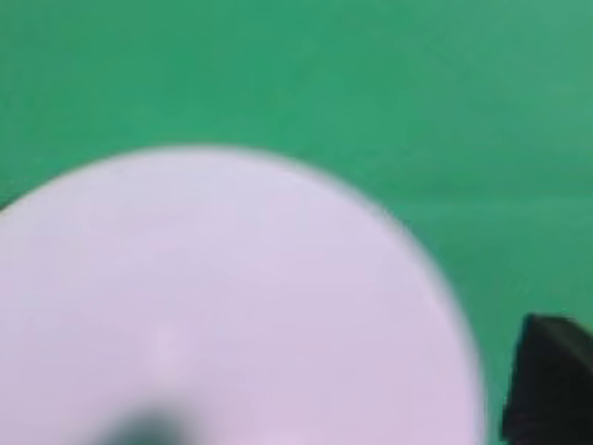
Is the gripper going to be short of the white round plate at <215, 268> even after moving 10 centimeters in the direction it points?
no

